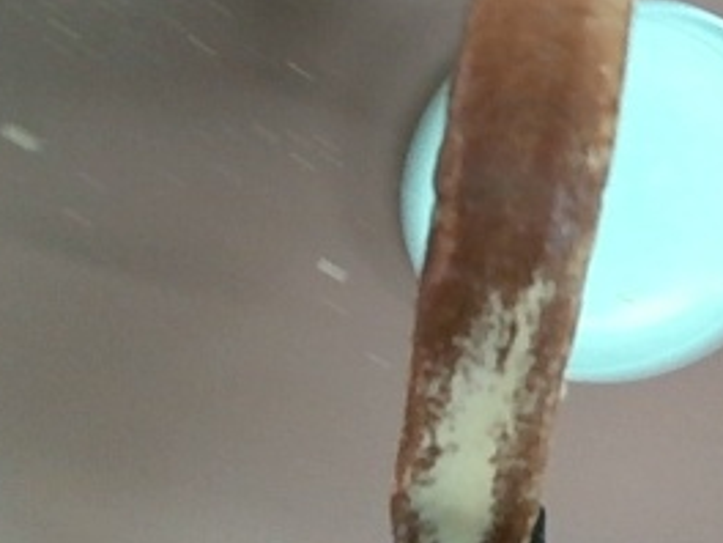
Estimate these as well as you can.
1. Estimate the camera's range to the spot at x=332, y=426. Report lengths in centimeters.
~57.7 cm
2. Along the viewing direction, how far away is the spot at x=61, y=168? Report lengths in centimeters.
~50.3 cm
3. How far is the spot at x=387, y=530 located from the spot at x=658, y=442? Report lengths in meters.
~0.159 m
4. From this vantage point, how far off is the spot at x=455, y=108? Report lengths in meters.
~0.113 m
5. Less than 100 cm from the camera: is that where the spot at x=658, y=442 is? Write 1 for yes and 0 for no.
1
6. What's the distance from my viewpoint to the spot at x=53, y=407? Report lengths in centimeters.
~56.4 cm
